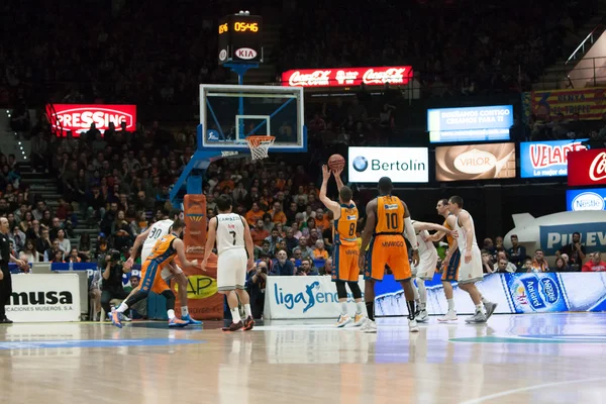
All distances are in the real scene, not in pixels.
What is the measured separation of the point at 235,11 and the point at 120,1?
480cm

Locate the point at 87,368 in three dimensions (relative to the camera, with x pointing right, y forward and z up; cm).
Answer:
(-184, 821, -142)

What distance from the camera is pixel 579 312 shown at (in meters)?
21.1

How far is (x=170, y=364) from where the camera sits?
855 cm

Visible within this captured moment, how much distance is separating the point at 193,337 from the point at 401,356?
4.01 meters

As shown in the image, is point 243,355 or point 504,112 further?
point 504,112

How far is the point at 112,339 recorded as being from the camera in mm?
12156

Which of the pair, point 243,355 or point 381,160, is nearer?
point 243,355

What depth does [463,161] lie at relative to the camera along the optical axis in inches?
1330

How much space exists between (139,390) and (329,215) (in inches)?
782

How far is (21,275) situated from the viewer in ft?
62.1

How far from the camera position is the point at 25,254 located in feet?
67.8

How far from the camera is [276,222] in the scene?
82.7 feet

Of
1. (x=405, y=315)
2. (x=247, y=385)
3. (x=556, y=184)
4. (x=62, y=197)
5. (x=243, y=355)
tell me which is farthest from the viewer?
(x=556, y=184)

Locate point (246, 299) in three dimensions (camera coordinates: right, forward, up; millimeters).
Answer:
(-815, 13969, -1417)

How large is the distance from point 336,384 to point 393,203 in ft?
21.0

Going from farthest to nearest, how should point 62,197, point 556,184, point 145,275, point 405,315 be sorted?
point 556,184 → point 62,197 → point 405,315 → point 145,275

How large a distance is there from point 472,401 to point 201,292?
479 inches

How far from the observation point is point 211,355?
375 inches

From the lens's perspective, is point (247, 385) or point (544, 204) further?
point (544, 204)

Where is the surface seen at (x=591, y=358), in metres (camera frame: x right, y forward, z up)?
(2.67, 8.90, -1.44)

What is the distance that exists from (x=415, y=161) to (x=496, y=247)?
8250 millimetres

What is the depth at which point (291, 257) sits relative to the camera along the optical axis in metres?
22.2
